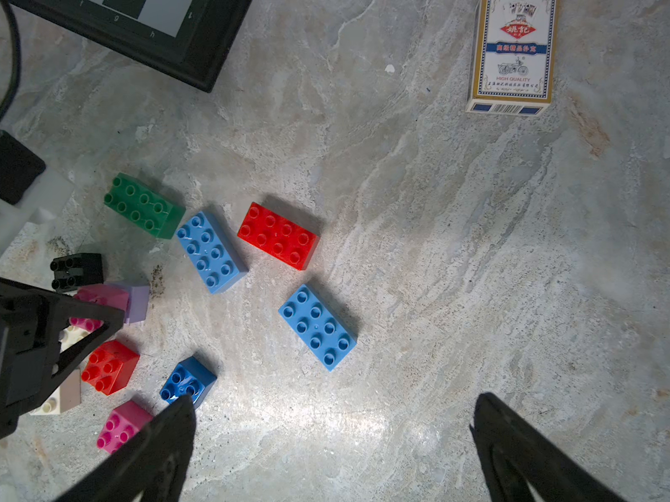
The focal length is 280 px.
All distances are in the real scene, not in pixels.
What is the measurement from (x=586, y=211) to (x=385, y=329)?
18.3 cm

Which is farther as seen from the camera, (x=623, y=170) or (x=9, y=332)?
(x=623, y=170)

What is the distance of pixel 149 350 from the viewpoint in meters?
0.26

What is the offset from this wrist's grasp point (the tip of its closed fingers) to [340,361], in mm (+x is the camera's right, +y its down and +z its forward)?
(5, 38, 147)

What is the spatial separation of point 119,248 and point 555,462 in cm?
33.4

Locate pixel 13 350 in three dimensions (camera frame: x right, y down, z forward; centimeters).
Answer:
(-17.7, 5.1, 15.3)

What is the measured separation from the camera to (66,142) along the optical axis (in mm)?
279

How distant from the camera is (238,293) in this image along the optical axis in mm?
257

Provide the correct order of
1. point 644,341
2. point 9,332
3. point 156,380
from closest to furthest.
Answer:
point 9,332, point 644,341, point 156,380

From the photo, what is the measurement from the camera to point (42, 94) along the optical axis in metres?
0.28

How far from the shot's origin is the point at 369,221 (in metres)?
0.25

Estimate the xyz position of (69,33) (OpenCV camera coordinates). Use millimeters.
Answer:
(-274, -208, 283)

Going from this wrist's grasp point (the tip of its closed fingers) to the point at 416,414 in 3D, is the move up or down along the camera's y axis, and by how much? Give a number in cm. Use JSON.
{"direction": "down", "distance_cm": 7.6}

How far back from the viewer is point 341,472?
0.24 metres

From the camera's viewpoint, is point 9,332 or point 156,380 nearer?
point 9,332

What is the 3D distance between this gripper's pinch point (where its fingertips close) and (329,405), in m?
0.16

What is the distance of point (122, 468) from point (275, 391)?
0.20 m

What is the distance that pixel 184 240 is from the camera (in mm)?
243

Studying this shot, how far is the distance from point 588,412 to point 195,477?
0.33m

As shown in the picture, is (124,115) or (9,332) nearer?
(9,332)

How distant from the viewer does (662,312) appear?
0.718ft

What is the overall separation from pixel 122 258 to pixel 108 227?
0.107 ft

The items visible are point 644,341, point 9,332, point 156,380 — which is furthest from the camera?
point 156,380

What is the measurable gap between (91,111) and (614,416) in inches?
20.63

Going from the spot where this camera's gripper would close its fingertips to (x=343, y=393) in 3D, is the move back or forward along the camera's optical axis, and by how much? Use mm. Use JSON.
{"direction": "forward", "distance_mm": 146}

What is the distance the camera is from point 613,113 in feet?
0.75

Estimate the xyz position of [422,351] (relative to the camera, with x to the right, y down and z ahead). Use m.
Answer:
(0.072, 0.078, 0.236)
